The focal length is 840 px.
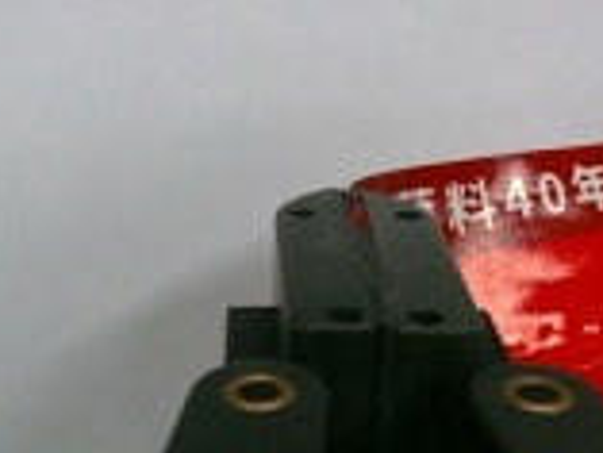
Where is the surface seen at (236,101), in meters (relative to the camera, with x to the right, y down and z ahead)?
(-0.012, -0.022, 0.152)

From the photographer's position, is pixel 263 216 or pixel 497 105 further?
pixel 497 105

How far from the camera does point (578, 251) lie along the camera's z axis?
0.441ft

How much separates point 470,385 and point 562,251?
6.3 centimetres

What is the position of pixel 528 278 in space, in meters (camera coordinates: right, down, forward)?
(0.035, 0.008, 0.130)

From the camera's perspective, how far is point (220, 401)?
7.5 cm

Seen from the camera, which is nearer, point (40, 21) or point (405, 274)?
point (405, 274)

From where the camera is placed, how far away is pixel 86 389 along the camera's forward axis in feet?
0.390

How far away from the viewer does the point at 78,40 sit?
0.155 metres

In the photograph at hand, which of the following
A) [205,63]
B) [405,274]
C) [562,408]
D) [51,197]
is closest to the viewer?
[562,408]

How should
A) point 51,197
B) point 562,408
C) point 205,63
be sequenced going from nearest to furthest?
point 562,408
point 51,197
point 205,63

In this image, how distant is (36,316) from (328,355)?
5.8 cm

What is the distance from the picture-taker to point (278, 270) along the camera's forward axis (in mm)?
101

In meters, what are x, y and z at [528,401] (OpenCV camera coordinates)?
(0.021, 0.016, 0.077)

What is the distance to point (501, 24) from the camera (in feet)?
0.565

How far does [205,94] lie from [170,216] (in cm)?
2.7

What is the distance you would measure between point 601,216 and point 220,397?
0.285 ft

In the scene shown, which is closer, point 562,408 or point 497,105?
point 562,408

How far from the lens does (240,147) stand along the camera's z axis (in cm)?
14.7

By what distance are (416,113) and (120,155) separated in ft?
0.178

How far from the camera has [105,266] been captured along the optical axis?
5.13 inches

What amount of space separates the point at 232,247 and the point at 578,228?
0.057m

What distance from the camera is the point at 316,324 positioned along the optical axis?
8.6 centimetres
